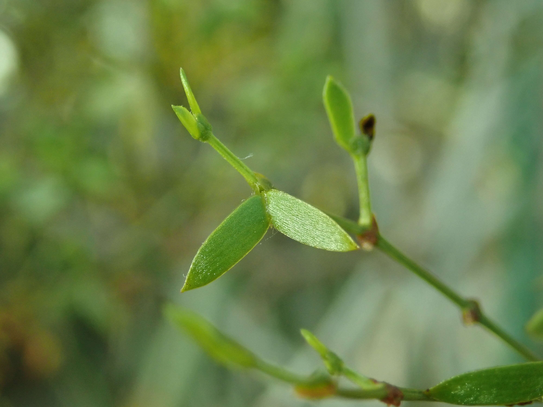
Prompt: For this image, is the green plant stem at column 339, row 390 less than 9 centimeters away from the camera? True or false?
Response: True

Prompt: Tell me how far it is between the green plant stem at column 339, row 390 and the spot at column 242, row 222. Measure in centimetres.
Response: 1.8 centimeters

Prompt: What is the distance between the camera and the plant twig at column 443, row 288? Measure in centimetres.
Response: 7.8 centimeters

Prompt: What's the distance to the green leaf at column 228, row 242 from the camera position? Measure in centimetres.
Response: 6.7 centimeters

